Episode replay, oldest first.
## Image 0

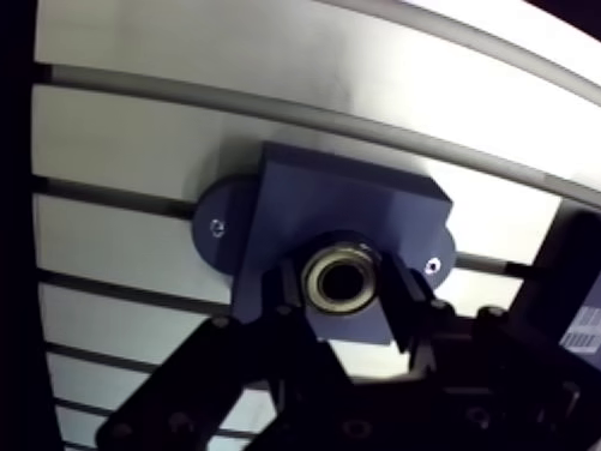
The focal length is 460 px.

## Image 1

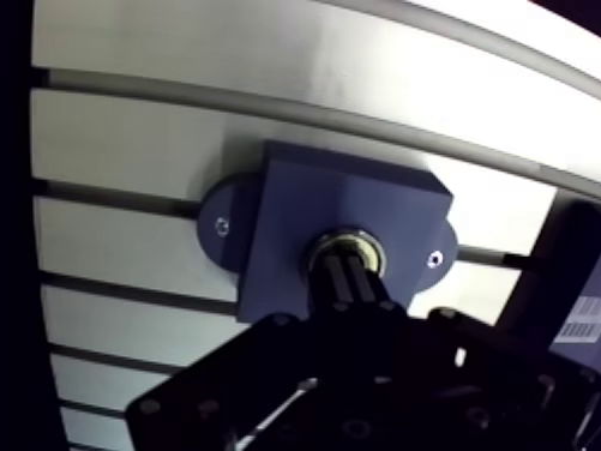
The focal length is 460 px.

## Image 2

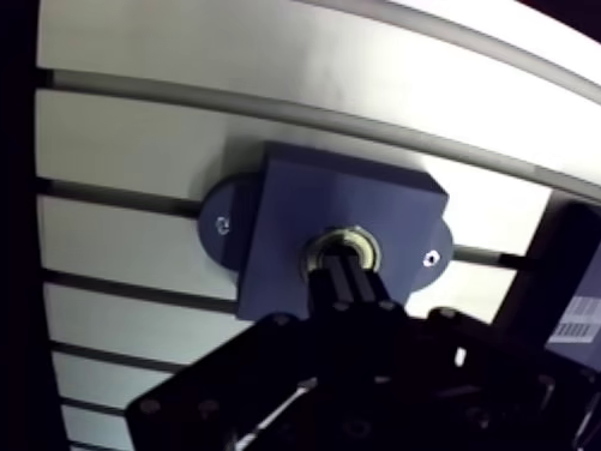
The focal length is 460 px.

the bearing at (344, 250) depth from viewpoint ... 179 mm
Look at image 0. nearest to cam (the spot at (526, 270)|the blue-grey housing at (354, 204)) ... the blue-grey housing at (354, 204)
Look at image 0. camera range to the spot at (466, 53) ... 169 mm
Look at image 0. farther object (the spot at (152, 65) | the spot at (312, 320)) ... the spot at (312, 320)
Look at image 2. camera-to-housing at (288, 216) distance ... 177 mm
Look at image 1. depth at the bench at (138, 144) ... 178 mm
